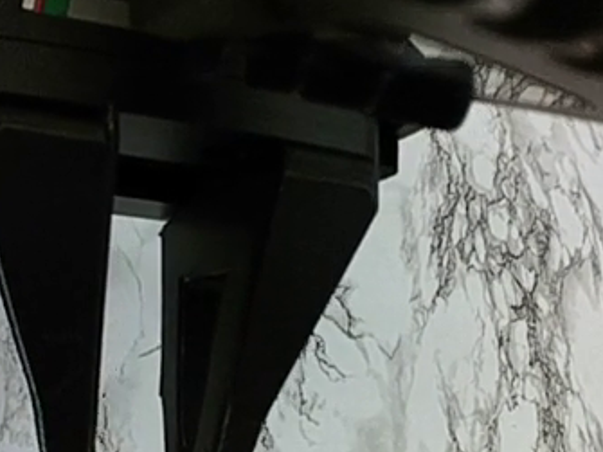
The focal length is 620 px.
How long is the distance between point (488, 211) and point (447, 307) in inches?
3.80

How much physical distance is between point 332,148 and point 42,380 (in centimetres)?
5.9

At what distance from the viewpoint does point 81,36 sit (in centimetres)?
8.3

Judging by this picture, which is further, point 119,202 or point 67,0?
point 119,202

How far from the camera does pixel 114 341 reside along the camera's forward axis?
0.898 ft

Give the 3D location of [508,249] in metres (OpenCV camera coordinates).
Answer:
(0.152, 0.016, 0.441)

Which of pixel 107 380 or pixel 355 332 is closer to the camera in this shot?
pixel 107 380

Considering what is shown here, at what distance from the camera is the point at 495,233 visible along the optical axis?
1.444ft

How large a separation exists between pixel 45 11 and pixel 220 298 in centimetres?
6.1

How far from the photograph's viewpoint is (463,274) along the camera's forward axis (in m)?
0.41

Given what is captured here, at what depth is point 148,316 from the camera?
28.7cm

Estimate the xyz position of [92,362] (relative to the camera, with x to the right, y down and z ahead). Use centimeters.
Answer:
(-3.2, 2.0, 8.9)

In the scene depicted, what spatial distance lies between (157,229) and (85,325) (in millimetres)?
222

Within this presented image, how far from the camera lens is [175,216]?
0.470 feet

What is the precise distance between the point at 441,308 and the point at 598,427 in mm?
180

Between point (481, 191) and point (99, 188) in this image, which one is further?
point (481, 191)

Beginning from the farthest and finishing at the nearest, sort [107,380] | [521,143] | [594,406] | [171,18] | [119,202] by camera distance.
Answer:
[521,143]
[594,406]
[107,380]
[119,202]
[171,18]

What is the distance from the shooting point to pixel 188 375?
0.408ft

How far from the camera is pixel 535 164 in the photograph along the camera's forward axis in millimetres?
502

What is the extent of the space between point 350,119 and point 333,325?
246 mm

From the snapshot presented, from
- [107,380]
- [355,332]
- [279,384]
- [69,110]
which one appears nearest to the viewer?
[69,110]

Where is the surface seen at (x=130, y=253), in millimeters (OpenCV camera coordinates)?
(-83, 13, 295)

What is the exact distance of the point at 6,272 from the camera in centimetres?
8.2
